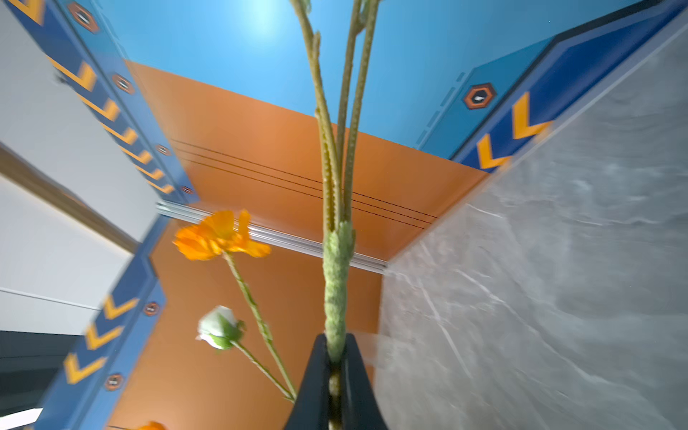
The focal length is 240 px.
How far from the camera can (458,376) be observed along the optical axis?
423mm

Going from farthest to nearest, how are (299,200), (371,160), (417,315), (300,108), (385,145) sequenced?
(299,200), (417,315), (371,160), (385,145), (300,108)

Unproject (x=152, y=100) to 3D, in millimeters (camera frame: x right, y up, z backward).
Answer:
(-417, 228, -548)

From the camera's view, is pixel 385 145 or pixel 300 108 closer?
pixel 300 108

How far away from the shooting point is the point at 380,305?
0.894 meters

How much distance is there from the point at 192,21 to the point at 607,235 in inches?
24.54

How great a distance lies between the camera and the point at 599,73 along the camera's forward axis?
0.326 m

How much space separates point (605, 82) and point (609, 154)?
11.0 cm

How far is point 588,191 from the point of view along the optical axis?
0.295 metres

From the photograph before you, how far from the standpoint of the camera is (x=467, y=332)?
16.88 inches

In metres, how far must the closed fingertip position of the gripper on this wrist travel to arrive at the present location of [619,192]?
0.361

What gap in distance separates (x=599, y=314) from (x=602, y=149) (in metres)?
0.180

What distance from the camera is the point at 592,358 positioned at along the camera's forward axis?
24.9 cm

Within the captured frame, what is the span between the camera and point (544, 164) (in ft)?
1.199

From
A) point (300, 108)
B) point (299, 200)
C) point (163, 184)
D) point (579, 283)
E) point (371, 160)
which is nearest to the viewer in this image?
point (579, 283)

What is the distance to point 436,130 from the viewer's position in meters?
0.457

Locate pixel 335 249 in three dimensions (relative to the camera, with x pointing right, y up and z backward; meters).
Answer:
(0.000, -0.012, -0.075)

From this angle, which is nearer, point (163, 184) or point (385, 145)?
point (385, 145)

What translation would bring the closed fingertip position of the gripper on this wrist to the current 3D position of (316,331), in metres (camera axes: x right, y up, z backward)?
(-0.068, -0.378, -0.796)

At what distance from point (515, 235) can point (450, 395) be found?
11.22 inches

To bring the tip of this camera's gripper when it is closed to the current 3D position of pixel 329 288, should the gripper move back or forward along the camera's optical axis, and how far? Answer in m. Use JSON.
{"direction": "back", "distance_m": 0.017}

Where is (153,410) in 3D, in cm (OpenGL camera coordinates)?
(-53.5, -55.9, -71.0)

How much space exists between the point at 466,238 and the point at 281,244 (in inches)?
27.87

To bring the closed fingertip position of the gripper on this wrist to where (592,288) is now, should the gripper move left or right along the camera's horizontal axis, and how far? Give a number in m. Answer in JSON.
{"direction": "right", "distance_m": 0.284}

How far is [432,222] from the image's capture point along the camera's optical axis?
712 mm

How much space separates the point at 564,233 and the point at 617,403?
16.6 centimetres
